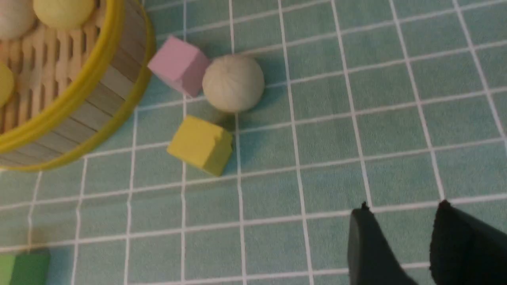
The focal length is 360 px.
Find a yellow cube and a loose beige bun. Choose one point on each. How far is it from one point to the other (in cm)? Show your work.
Yellow cube: at (201, 144), depth ≈ 27.2 cm
Loose beige bun: at (233, 83), depth ≈ 28.3 cm
Gap in the image plane ≈ 5.4 cm
Depth gap = 28.3 - 27.2 = 1.1 cm
Distance = √(gap in the image plane² + depth gap²) = √(5.4² + 1.1²) = 5.5 cm
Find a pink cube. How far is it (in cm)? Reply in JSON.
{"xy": [178, 65], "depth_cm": 30.5}
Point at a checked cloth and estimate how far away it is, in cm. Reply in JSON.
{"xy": [396, 118], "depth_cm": 27.7}
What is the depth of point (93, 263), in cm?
30.1
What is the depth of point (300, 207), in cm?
27.3
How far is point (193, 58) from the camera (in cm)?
30.4
